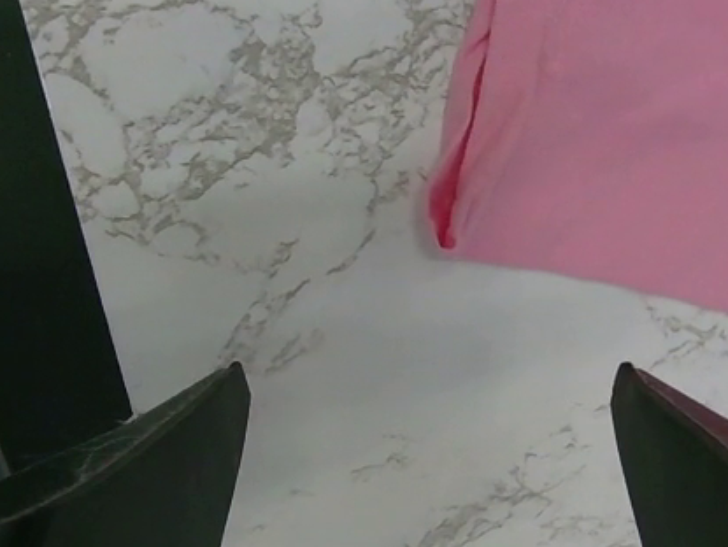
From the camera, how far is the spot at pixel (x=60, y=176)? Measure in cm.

16 cm.

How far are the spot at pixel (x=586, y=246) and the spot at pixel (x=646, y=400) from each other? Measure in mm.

~92 mm

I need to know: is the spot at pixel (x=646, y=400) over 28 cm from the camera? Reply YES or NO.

NO.

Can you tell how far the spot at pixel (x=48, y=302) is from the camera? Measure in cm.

Looks like 17 cm.

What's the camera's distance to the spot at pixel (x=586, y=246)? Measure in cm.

21 cm from the camera.

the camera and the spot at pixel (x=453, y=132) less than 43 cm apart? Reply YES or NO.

YES.

